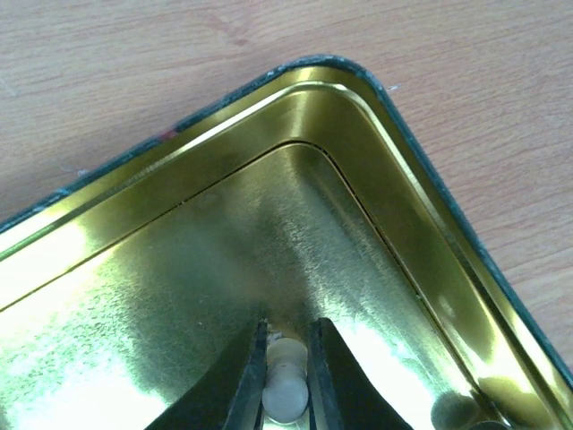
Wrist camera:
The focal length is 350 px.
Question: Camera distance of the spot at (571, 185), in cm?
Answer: 12.1 cm

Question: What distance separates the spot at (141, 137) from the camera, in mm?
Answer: 115 mm

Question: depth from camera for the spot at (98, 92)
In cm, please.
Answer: 11.6 cm

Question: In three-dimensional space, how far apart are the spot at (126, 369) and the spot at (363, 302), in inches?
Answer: 2.9 in

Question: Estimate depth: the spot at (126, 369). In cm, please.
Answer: 10.4 cm

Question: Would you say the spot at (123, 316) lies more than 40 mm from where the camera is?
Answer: Yes

